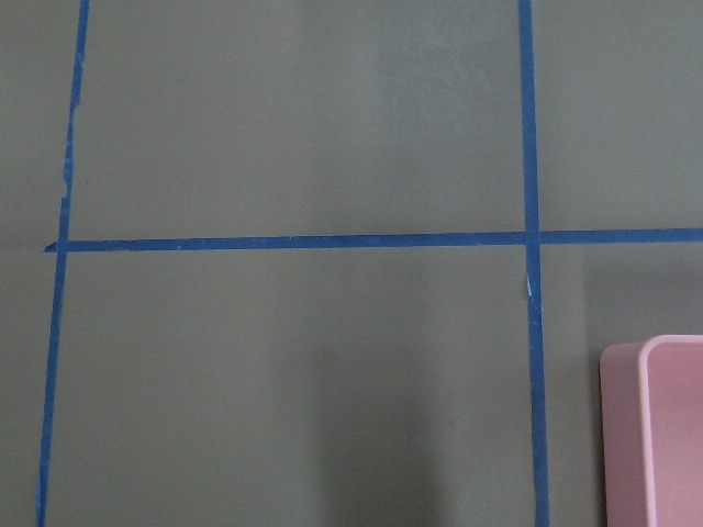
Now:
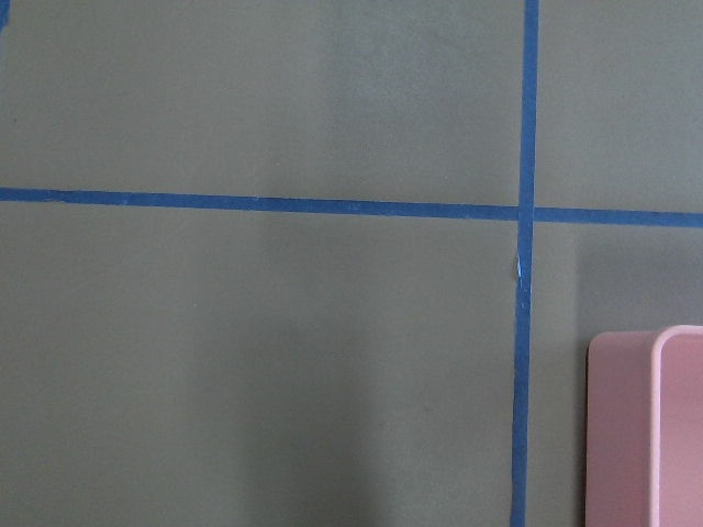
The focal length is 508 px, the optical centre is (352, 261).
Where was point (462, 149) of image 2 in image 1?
[470, 183]
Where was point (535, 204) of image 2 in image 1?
[540, 229]
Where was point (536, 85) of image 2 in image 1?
[535, 120]
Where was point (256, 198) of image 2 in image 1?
[289, 237]
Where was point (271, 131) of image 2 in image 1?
[300, 178]
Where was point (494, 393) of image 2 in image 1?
[513, 404]
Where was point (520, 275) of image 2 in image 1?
[530, 294]
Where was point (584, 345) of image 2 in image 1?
[596, 357]
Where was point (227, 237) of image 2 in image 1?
[266, 273]
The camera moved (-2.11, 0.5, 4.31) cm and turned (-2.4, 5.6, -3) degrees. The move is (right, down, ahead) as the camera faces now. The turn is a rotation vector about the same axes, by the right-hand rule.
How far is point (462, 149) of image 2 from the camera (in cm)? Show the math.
Match in image 1: (470, 183)
Lens distortion: small
With the camera's turn undone = (470, 183) rotated by (2.4, -5.6, 3) degrees = (424, 168)
Shift in x = 424 - 462 = -38 px
Pixels from centre = 424 - 352 = 72 px
Depth = (focal length × move right - pixels from centre × move ahead) / shift = (508 × (-2.11) - 72 × 4.31) / (-38) = (-1071.88 - 310.32) / (-38) = -1382.2 / (-38) = 36.4 cm
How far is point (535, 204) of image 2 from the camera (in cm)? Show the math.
Match in image 1: (540, 229)
Lens distortion: small
With the camera's turn undone = (540, 229) rotated by (2.4, -5.6, 3) degrees = (488, 217)
Shift in x = 488 - 535 = -47 px
Pixels from centre = 488 - 352 = 136 px
Depth = (focal length × move right - pixels from centre × move ahead) / shift = (508 × (-2.11) - 136 × 4.31) / (-47) = (-1071.88 - 586.16) / (-47) = -1658.04 / (-47) = 35.3 cm
